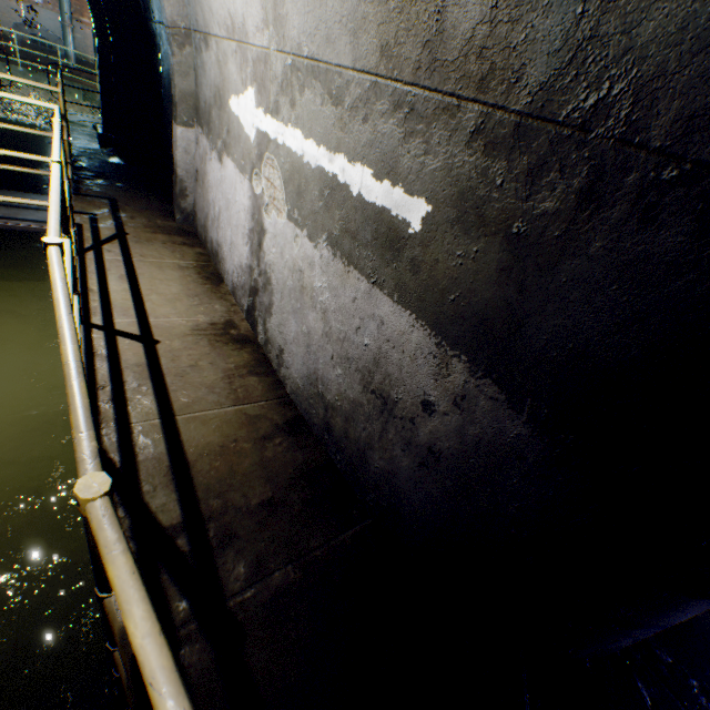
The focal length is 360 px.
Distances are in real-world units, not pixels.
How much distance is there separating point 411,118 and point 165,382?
2420 mm

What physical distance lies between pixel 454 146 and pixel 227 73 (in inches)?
121

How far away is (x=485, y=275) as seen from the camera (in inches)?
57.2

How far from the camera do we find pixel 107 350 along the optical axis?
282 centimetres

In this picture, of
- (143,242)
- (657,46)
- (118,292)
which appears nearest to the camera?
(657,46)

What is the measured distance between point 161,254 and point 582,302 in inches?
179

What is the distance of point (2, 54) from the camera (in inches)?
632

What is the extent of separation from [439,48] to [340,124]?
2.51ft

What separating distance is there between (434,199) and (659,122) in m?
0.79

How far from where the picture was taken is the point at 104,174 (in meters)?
5.89

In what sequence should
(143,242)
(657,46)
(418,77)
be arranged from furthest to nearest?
(143,242) → (418,77) → (657,46)

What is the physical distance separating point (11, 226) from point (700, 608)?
639cm

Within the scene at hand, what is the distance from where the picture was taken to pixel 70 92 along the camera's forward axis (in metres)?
16.5

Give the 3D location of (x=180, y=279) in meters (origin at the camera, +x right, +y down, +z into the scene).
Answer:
(-1.97, -0.86, 4.00)

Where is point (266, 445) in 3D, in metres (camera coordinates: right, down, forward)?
(-0.63, 0.65, 2.55)

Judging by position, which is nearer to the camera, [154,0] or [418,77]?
[418,77]

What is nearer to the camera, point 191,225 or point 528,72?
point 528,72

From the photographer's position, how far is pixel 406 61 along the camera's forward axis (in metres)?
1.50

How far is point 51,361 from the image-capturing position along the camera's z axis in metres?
3.79

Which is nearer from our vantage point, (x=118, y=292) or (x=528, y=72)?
(x=528, y=72)

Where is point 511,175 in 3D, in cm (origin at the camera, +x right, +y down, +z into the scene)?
(57, -65, 128)

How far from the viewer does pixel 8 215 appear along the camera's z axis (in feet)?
13.1

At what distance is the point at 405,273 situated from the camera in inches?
71.0
